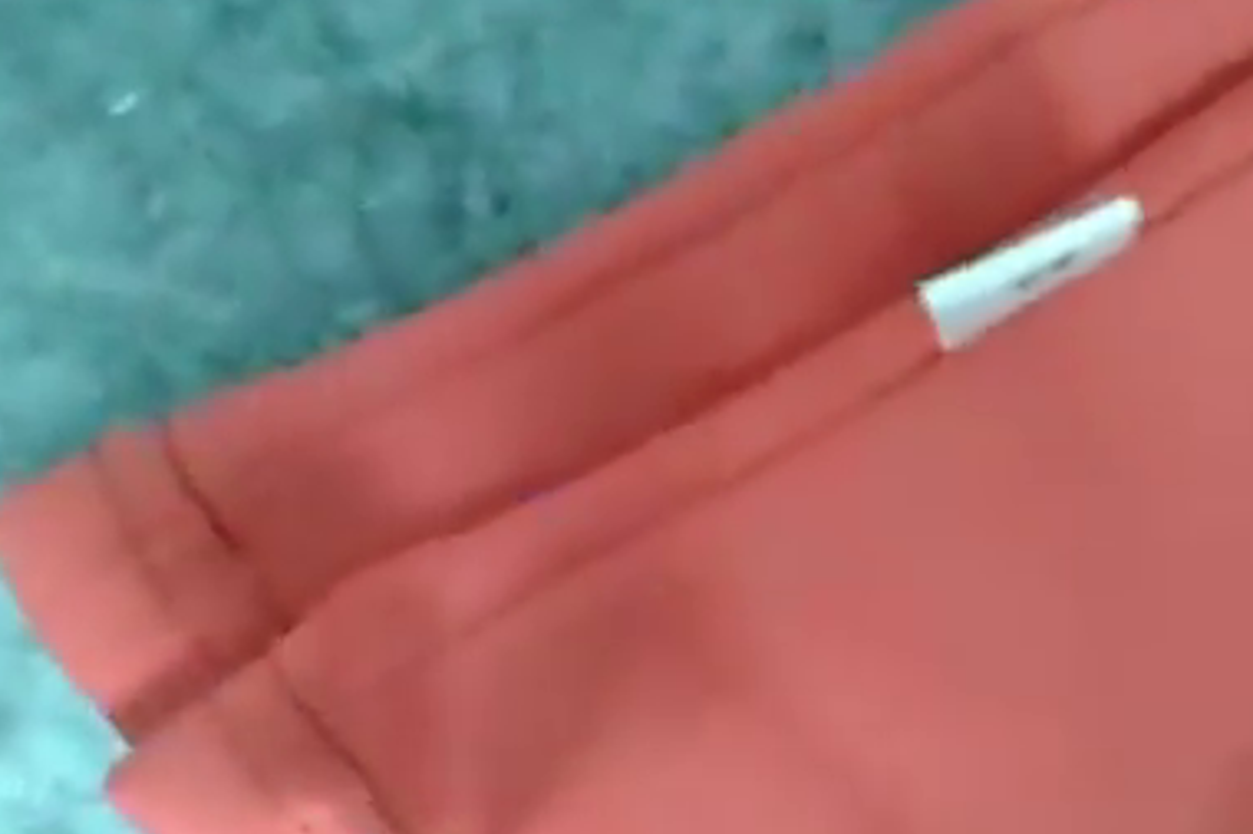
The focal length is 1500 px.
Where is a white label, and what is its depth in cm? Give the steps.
Pixel: (1033, 268)
Edges: (930, 321), (1142, 215)
Size in pixels = √((1142 − 930)² + (321 − 215)²) = 237 px
True size ≈ 2.1 cm
Distance from the camera = focal length × true size ÷ size in pixels = 1500 × 2.1 ÷ 237 = 13.3 cm
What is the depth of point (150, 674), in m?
0.144
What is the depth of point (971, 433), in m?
0.148
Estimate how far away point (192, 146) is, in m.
0.134
